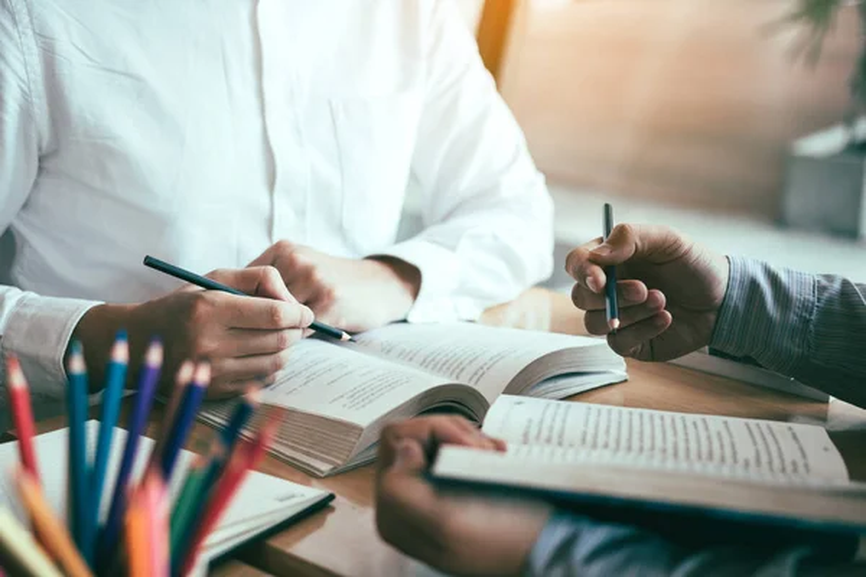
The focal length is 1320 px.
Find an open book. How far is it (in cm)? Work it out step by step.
Pixel: (416, 384)
Opposite edges: (205, 421), (606, 346)
Apparent size = sqrt((606 - 205)**2 + (421 - 346)**2) = 408 px
Real size ~ 28.6 cm
Depth = focal length * real size / apparent size = 1320 * 28.6 / 408 = 92.5 cm
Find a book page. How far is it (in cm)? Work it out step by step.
Pixel: (668, 439)
Opposite edges: (487, 419), (842, 459)
Apparent size = sqrt((842 - 487)**2 + (459 - 419)**2) = 357 px
Real size ~ 21.7 cm
Depth = focal length * real size / apparent size = 1320 * 21.7 / 357 = 80.2 cm
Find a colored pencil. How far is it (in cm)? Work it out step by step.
Pixel: (133, 446)
Opposite edges: (104, 556), (156, 339)
Apparent size = sqrt((156 - 104)**2 + (556 - 339)**2) = 223 px
Real size ~ 10.1 cm
Depth = focal length * real size / apparent size = 1320 * 10.1 / 223 = 59.8 cm
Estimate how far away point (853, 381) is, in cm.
94.0
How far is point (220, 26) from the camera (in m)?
1.134
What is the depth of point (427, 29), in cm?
130.9
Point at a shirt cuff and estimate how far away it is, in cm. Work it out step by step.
Pixel: (765, 315)
Opposite edges: (759, 261), (772, 370)
Apparent size = sqrt((772 - 759)**2 + (370 - 261)**2) = 110 px
Real size ~ 8.0 cm
Depth = focal length * real size / apparent size = 1320 * 8.0 / 110 = 96.0 cm
